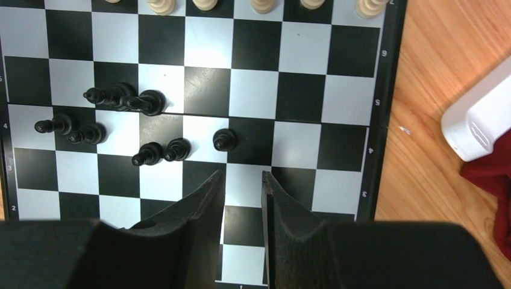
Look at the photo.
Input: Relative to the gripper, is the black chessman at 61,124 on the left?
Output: Yes.
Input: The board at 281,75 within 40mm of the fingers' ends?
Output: No.
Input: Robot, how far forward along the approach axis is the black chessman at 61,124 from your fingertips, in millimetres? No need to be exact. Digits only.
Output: 39
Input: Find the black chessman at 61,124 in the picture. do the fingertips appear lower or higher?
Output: Lower.
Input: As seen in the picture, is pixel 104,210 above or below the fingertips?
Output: Below.
